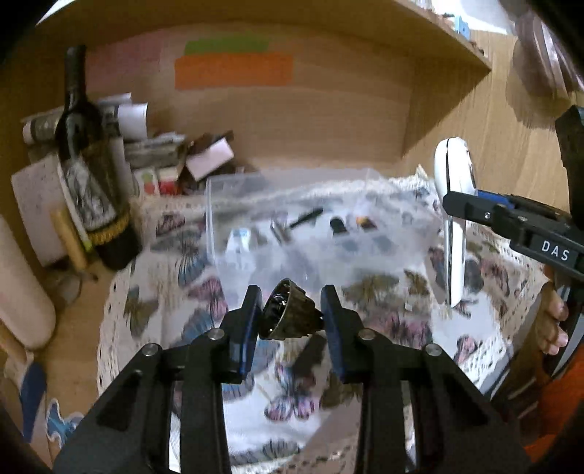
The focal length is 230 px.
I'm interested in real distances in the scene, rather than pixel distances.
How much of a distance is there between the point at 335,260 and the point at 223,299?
0.387 feet

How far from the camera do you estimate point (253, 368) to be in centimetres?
16.1

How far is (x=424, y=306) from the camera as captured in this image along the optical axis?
21.9 cm

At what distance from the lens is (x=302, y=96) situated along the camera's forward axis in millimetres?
368

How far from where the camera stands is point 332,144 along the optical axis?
45.1 cm

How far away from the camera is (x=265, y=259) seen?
175 millimetres

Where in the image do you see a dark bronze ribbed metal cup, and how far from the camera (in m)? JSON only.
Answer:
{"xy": [289, 314], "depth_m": 0.102}

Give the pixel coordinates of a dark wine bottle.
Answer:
[94, 182]

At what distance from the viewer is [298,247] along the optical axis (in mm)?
178

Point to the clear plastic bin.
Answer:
(292,233)

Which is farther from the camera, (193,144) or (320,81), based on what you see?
(320,81)

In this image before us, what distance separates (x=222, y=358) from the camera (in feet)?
0.220

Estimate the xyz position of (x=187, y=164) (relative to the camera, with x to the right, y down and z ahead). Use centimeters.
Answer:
(-16.1, -10.9, 30.4)

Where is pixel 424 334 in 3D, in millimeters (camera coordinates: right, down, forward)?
(139, 104, 189)

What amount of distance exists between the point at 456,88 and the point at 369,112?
21.9cm

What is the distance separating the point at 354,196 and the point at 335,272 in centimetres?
21.0

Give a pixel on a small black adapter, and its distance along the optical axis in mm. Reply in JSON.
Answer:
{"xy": [310, 354], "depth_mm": 175}

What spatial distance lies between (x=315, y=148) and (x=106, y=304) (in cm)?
45.5

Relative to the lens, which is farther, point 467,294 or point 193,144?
point 193,144

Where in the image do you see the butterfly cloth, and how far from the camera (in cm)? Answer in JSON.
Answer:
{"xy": [160, 303], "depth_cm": 19.7}

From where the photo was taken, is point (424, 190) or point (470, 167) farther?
point (424, 190)

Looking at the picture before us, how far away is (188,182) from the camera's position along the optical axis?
12.49 inches
